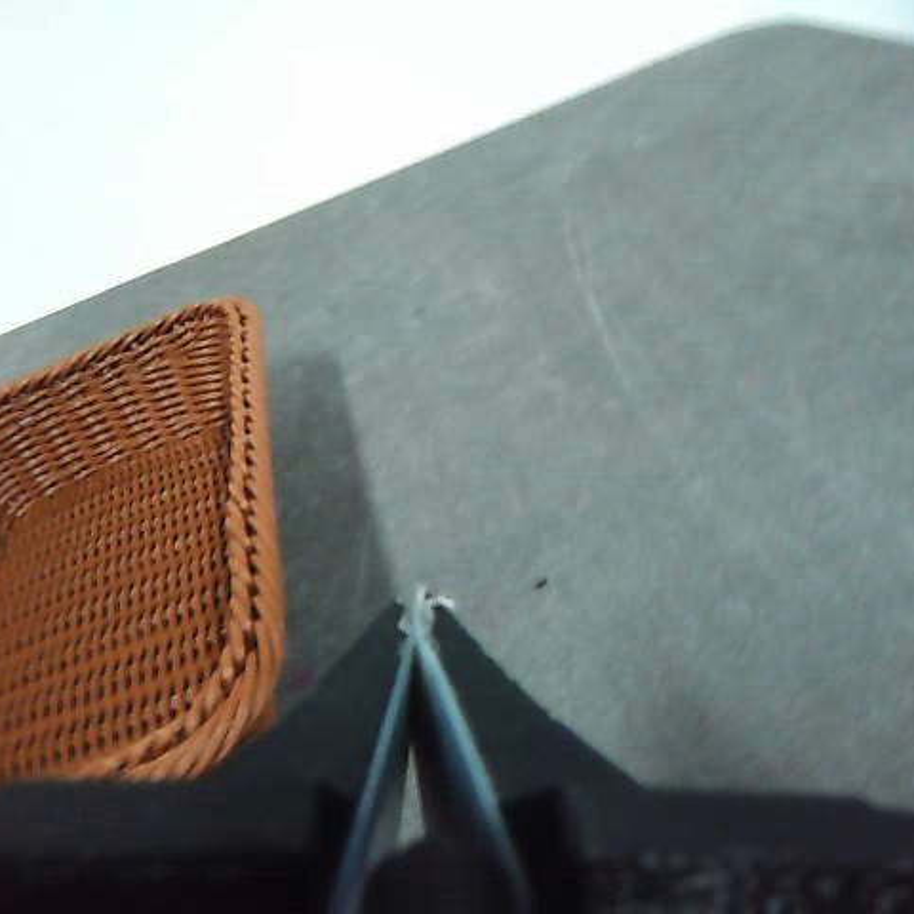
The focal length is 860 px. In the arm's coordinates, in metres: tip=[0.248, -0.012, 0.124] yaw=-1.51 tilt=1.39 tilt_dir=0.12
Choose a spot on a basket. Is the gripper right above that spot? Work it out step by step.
Basket: pixel (48, 553)
Where the gripper would land: below the picture
Offset right in the picture: about -0.215 m
Offset up in the picture: about 0.215 m
Picture right, in the arm's axes = (cos(yaw), sin(yaw)) = (cos(-1.51), sin(-1.51)) = (0.061, -0.998)
Picture up, in the arm's axes = (-sin(yaw), cos(yaw)) = (0.998, 0.061)
Move = offset right * picture right + offset up * picture up = -0.215 * (0.061, -0.998) + 0.215 * (0.998, 0.061) = (0.201, 0.228) m
New position = tip + move = (0.248, -0.012) + (0.201, 0.228) = (0.449, 0.216) m
Distance to move = sqrt(0.201^2 + 0.228^2) = 0.304 m
Lined up (within 0.02 m)? 0.304 >= 0.02, so no
